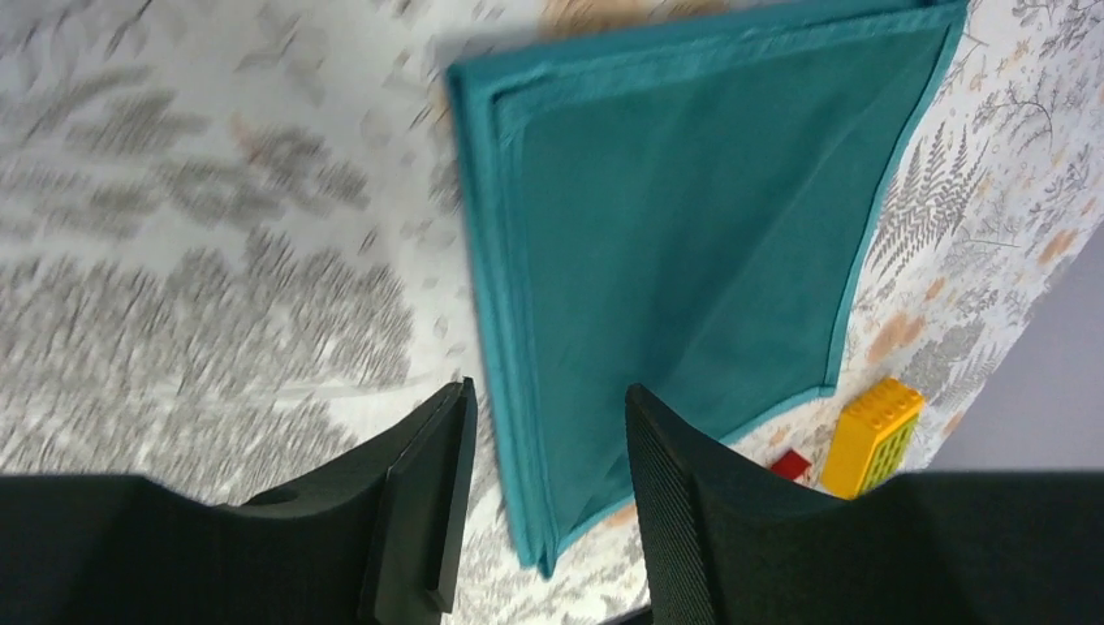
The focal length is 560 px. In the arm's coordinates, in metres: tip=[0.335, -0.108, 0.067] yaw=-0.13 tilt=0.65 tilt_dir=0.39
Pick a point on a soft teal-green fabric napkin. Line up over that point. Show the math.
Soft teal-green fabric napkin: at (680, 149)
Where the gripper would land: (455, 298)
Error right in the image ≈ 0.091 m
Error up in the image ≈ 0.039 m
Image right, in the arm's axes = (cos(yaw), sin(yaw)) = (cos(-0.13), sin(-0.13)) = (0.992, -0.130)
Image up, in the arm's axes = (-sin(yaw), cos(yaw)) = (0.130, 0.992)
Move = error right × image right + error up × image up = 0.091 × (0.992, -0.130) + 0.039 × (0.130, 0.992) = (0.095, 0.027) m
New position = tip + move = (0.335, -0.108) + (0.095, 0.027) = (0.430, -0.081) m
Distance to move = √(0.095² + 0.027²) = 0.099 m
Lined up before the move (within 0.02 m)? 0.099 ≥ 0.02, so no
